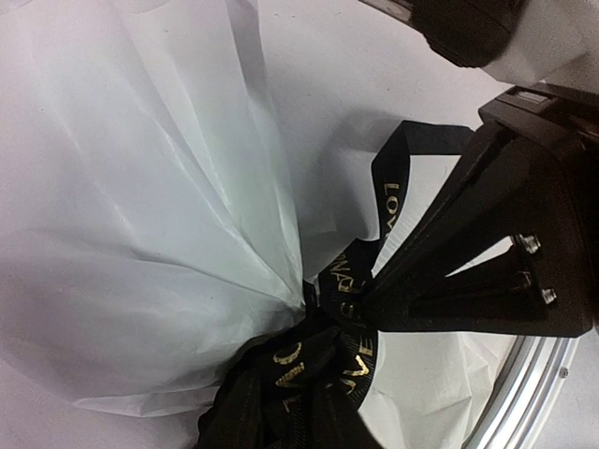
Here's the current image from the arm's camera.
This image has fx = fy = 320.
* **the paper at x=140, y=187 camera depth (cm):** 16.0
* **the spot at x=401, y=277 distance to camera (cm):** 9.6
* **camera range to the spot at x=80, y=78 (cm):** 16.1
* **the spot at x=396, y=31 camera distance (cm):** 23.3
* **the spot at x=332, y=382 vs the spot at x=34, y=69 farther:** spot at x=34, y=69
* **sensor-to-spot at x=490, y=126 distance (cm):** 8.9
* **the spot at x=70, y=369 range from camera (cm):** 13.2
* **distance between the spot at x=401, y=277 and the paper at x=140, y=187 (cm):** 13.8
